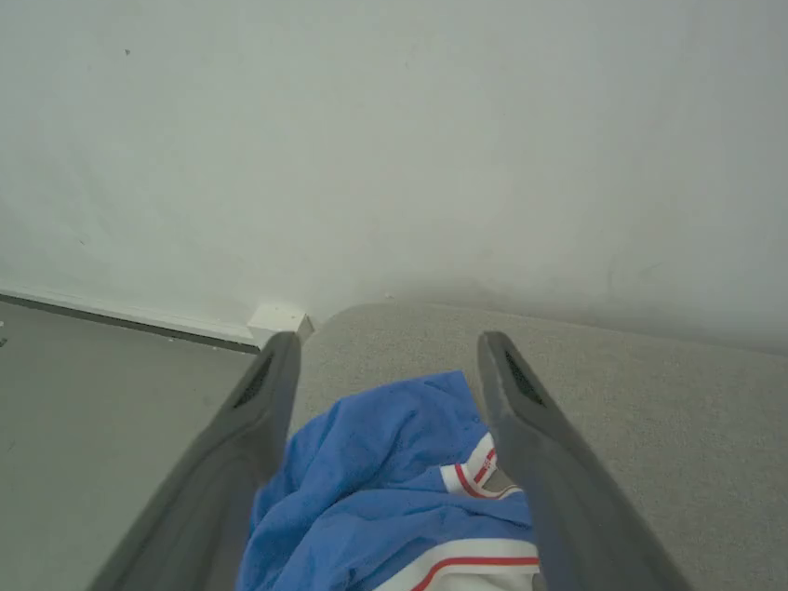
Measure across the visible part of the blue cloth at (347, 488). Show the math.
Physical size ~ 11.9 cm
Opposite edges: (317, 417), (385, 578)
Size in pixels = sqrt((385 - 317)**2 + (578 - 417)**2) = 175 px
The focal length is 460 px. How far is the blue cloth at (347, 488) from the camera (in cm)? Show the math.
Depth = focal length * physical size / size in pixels = 460 * 11.9 / 175 = 31.3 cm
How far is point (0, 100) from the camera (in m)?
0.55
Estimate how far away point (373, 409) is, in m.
0.34
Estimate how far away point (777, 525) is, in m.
0.30
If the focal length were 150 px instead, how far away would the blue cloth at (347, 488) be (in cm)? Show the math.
Depth = focal length * physical size / size in pixels = 150 * 11.9 / 175 = 10.2 cm
